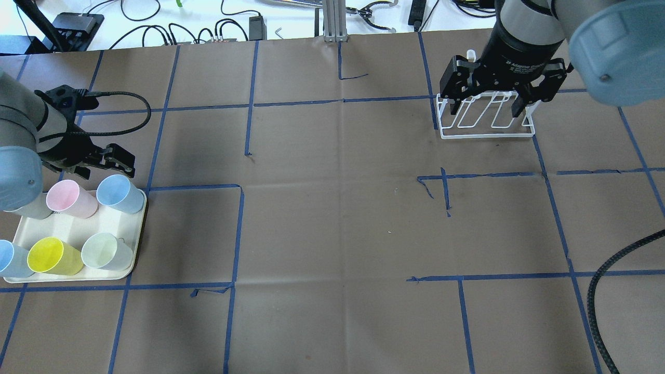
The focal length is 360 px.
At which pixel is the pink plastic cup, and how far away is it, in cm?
(65, 196), 85.9 cm
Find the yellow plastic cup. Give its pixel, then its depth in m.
(48, 254), 0.801 m
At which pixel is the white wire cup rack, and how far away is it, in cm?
(486, 115), 93.5 cm
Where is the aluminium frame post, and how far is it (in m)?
(334, 29), 1.029 m
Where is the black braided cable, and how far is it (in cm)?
(629, 248), 33.9 cm
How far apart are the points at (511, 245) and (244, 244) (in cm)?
59.7
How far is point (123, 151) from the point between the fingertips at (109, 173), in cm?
10.3
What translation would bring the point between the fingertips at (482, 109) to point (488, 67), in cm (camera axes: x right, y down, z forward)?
-3.9, -2.8, -11.3
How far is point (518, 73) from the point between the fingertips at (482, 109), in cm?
13.5
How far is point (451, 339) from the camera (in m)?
0.73
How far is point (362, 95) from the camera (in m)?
0.99
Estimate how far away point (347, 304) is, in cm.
76.7
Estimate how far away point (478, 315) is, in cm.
74.2
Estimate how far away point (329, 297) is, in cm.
77.3
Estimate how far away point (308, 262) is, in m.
0.81
